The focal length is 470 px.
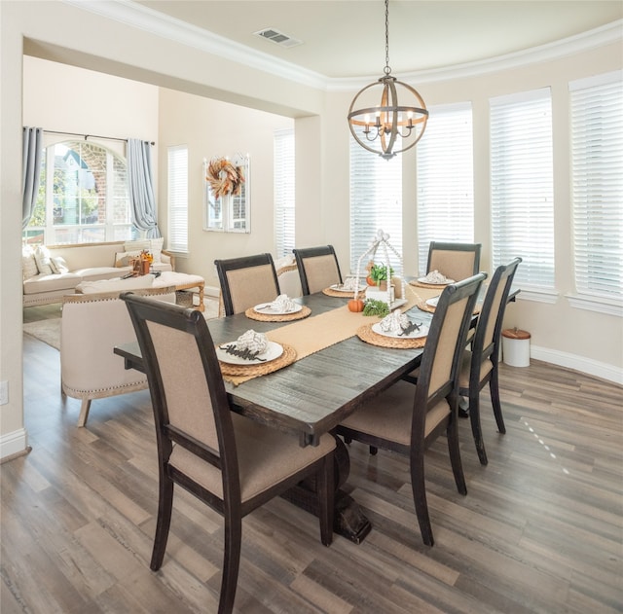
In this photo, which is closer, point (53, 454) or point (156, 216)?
point (53, 454)

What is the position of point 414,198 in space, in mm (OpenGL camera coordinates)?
(1070, 1136, -4863)

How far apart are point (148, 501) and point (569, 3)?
4.06m

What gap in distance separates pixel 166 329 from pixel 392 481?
1544mm

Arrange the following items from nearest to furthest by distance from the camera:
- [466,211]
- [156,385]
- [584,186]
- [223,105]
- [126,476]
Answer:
[156,385], [126,476], [584,186], [466,211], [223,105]

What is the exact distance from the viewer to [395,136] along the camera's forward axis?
9.37 ft

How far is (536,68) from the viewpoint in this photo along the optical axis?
410 centimetres

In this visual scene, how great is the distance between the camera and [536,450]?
108 inches

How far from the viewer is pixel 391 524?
211 cm

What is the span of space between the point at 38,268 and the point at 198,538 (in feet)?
19.2

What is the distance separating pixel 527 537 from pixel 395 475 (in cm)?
69

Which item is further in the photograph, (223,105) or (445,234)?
(223,105)

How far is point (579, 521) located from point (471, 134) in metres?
3.57

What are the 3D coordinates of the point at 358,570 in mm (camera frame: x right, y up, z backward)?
(186, -1039, -1839)

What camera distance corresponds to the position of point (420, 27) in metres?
3.57

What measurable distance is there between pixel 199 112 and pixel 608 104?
5955mm

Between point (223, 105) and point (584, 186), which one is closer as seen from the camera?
point (584, 186)

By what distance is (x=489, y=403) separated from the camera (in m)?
3.44

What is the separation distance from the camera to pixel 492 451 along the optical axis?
2.74m

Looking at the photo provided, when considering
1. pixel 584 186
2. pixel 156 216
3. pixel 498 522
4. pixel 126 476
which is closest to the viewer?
pixel 498 522

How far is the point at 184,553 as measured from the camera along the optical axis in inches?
76.3

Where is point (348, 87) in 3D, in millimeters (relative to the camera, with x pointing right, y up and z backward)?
(388, 2339, -4965)

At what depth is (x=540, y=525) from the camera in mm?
2094
